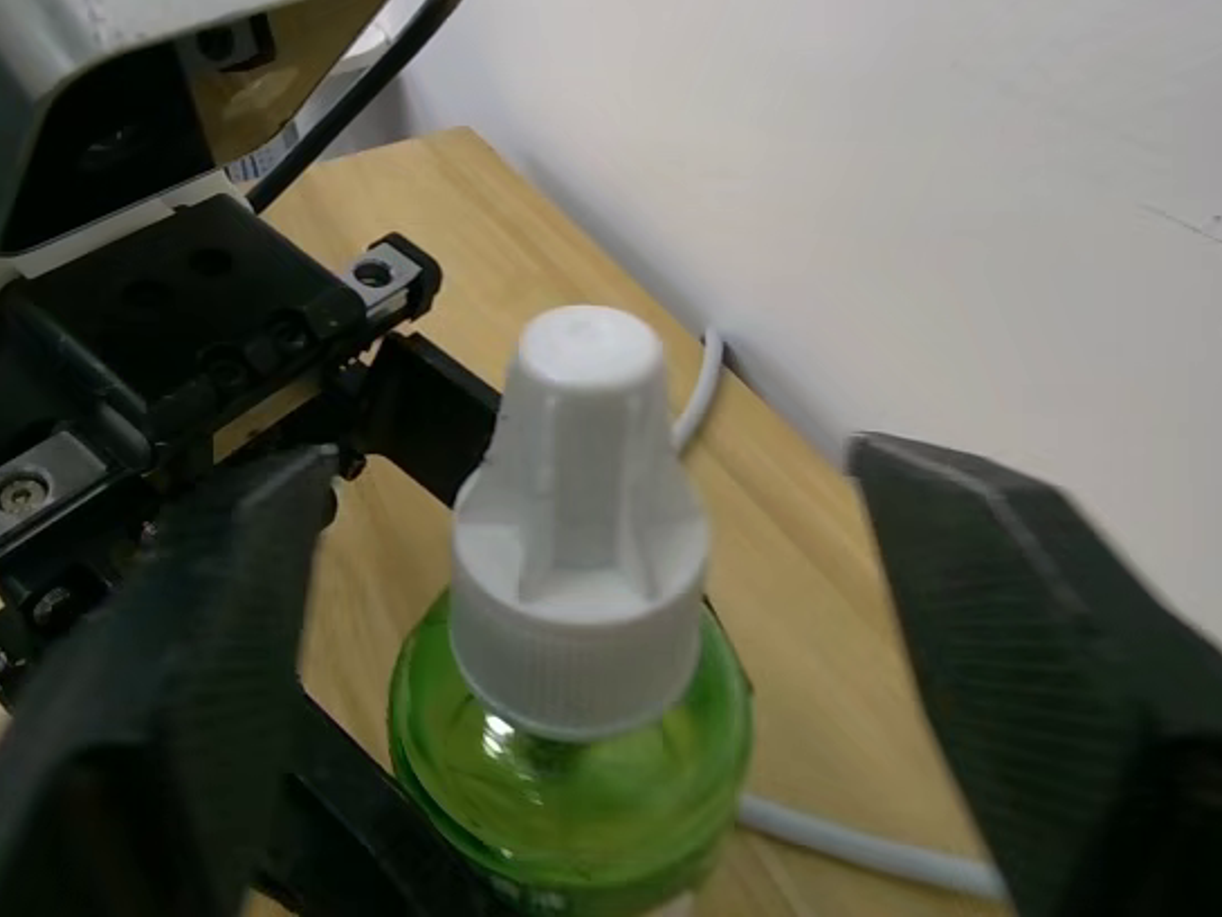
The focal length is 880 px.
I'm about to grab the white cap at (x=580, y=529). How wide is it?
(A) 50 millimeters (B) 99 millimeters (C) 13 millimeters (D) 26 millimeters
(D)

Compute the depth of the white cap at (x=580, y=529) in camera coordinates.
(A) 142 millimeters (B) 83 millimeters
(B)

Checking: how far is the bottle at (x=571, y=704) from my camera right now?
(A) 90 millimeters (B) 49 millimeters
(A)

